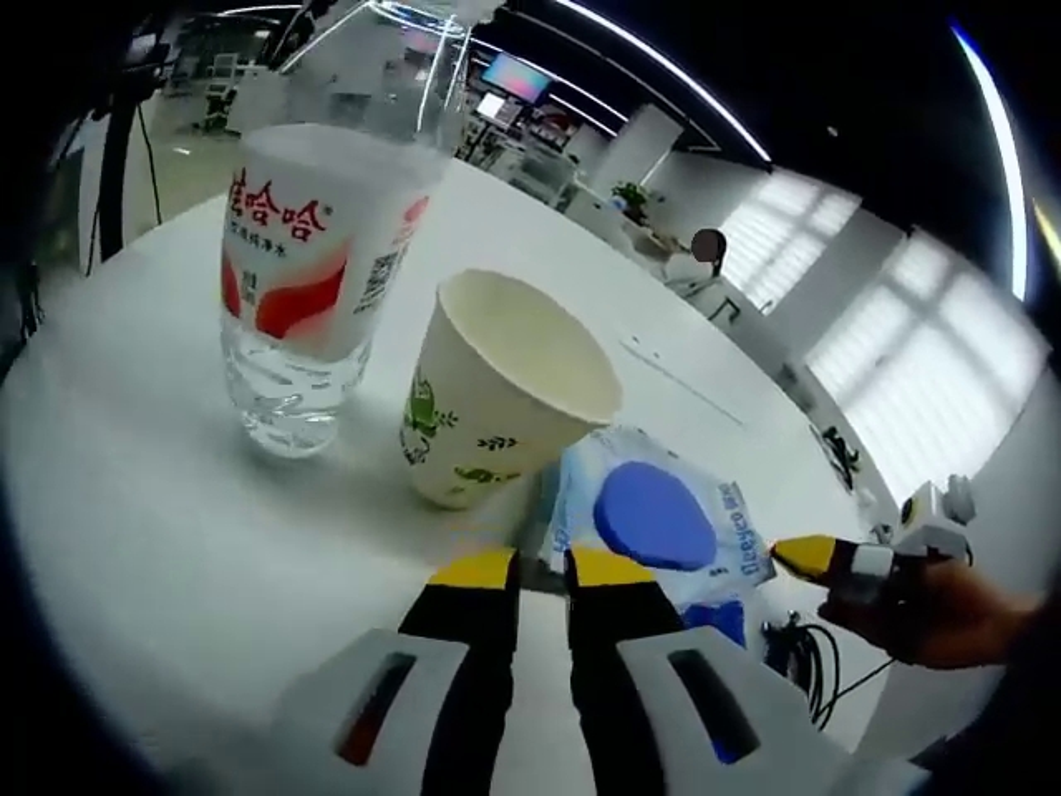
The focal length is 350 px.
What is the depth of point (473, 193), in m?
0.535
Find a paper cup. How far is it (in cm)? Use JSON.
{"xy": [514, 382], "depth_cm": 9.1}
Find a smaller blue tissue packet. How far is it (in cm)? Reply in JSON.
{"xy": [624, 496], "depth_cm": 19.7}
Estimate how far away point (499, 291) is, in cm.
13.3
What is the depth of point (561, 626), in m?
0.132
